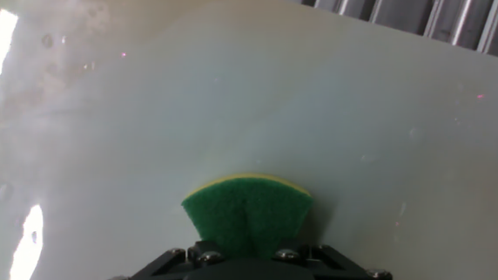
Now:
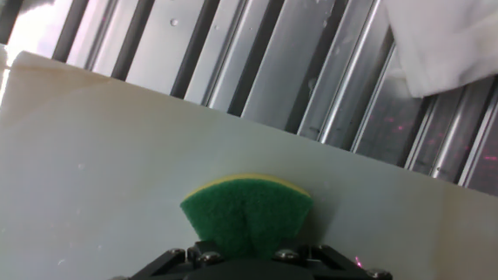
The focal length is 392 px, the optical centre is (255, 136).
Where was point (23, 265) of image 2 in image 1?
[165, 181]
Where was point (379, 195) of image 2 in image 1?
out of view
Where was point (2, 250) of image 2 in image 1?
[143, 167]
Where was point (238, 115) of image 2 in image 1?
[369, 22]
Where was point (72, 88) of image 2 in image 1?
[206, 2]
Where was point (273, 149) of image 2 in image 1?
[405, 54]
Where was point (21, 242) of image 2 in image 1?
[162, 158]
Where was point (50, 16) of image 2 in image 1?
out of view
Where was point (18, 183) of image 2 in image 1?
[157, 99]
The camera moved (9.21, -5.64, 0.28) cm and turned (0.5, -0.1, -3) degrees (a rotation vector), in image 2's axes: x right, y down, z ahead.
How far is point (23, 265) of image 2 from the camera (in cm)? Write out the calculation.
In image 1: (165, 181)
Lens distortion: small
With the camera's turn undone = (165, 181) rotated by (-0.5, 0.1, 3) degrees = (163, 180)
Disparity in x = 163 − 23 = 140 px
Pixels from centre = 163 − 255 = -92 px
Depth = (focal length × move right − pixels from centre × move ahead) / disparity = (392 × 9.21 − (-92) × 0.28) / 140 = (3610.32 − (-25.76)) / 140 = 3636.08 / 140 = 26.0 cm
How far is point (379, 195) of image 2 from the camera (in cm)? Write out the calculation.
In image 1: out of view, so can't triangulate
Depth ≈ 26.6 cm
